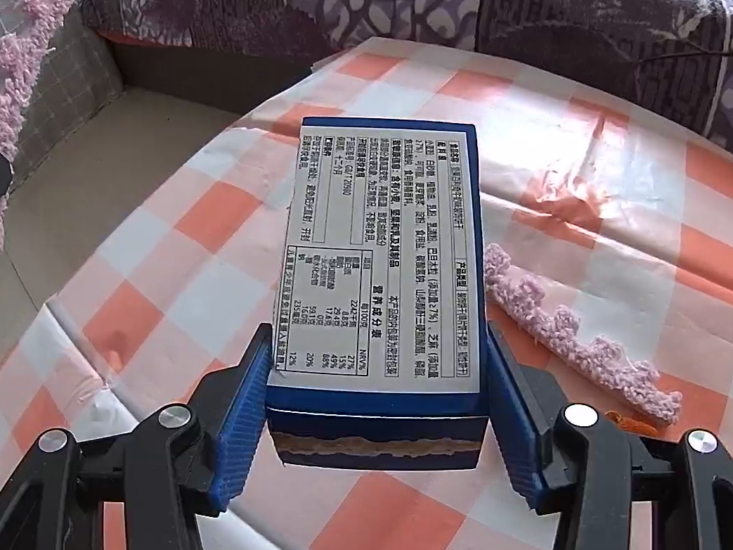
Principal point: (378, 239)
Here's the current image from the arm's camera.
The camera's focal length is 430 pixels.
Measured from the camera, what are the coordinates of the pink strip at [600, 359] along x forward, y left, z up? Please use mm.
(199, -115, -69)

